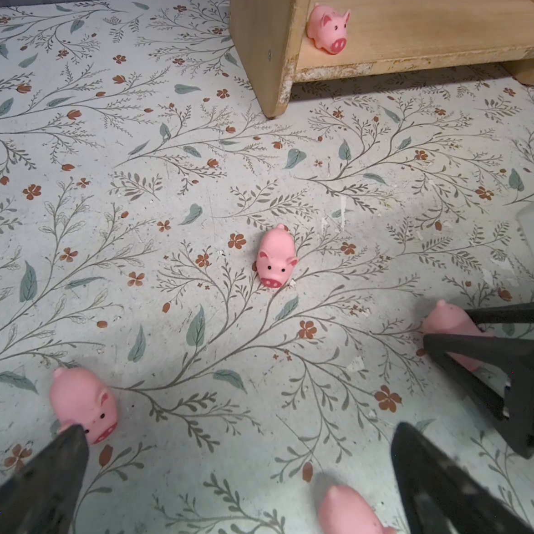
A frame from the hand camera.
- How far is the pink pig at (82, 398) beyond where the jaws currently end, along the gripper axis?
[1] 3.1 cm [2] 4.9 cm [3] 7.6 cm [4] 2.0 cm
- [3]
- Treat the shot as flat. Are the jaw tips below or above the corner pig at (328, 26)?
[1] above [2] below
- [2]
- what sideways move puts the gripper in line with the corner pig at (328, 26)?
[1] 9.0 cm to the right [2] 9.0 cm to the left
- [1]
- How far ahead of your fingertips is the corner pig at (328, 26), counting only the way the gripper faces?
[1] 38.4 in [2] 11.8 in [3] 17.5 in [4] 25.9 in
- [2]
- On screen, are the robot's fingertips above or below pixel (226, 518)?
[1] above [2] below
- [1]
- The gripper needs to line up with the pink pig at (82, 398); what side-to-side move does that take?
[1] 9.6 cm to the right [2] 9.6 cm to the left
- [2]
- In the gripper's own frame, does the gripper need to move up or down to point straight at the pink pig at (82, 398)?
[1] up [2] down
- [2]
